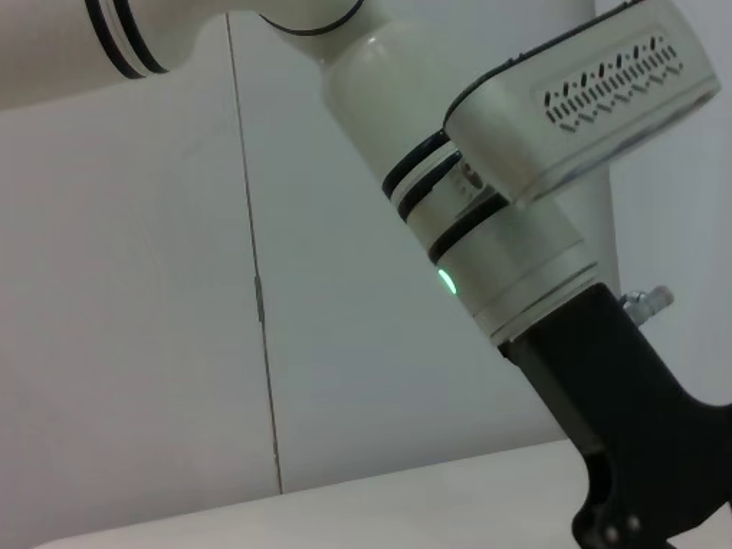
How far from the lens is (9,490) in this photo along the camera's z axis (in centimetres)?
78.1

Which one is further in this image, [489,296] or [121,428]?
[121,428]

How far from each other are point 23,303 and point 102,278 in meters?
0.07

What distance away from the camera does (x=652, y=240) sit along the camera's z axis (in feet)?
2.66

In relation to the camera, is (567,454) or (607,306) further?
(567,454)

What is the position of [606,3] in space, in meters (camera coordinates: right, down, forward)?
(0.228, -0.257, 0.814)

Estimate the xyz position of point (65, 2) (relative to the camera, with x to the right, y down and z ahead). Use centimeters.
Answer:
(-12.1, -11.0, 35.9)

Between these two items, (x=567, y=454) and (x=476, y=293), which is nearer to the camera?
(x=476, y=293)

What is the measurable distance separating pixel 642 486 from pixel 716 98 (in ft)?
1.48

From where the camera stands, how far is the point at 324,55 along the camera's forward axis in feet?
1.30

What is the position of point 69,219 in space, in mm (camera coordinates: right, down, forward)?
(-252, -48, 762)

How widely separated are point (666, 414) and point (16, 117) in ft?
1.97

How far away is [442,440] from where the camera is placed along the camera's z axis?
2.852ft

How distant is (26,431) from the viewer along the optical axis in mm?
778

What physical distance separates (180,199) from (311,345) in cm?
18.1

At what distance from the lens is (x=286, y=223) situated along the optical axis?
0.80 metres

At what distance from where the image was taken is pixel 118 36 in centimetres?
36.2

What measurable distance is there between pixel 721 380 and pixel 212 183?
480mm

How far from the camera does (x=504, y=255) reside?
357 millimetres

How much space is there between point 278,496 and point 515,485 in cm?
21.8

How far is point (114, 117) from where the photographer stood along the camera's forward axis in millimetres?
757
